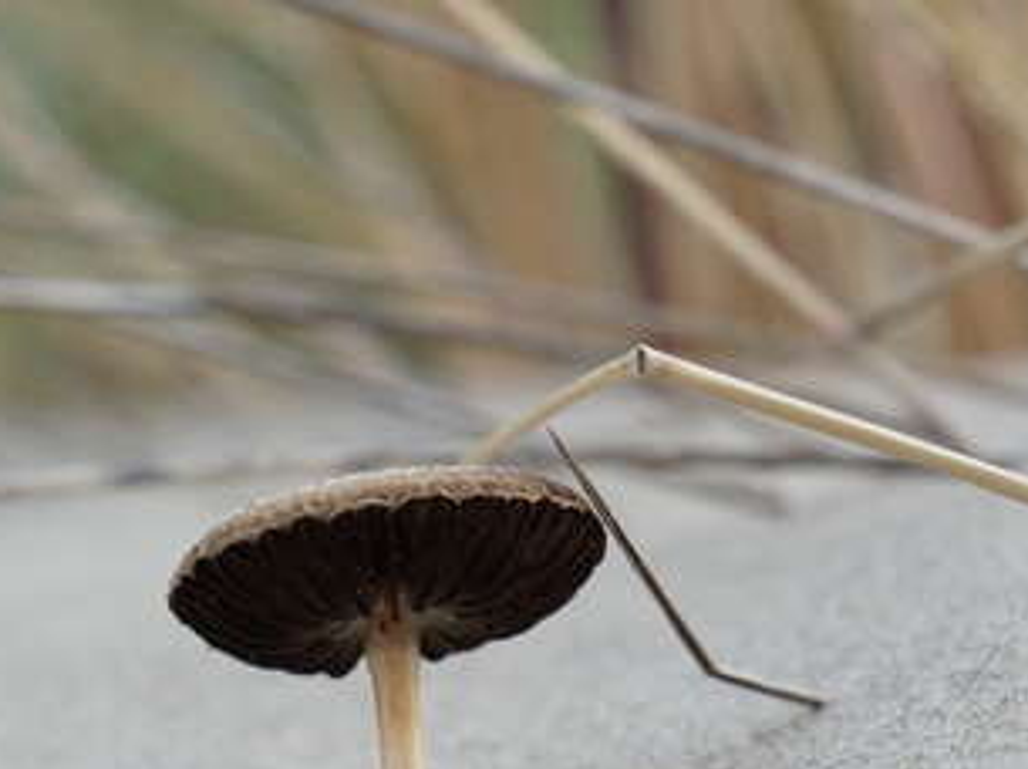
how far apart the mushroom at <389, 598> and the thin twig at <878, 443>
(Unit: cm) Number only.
4.3
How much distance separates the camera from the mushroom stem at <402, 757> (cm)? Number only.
26.6
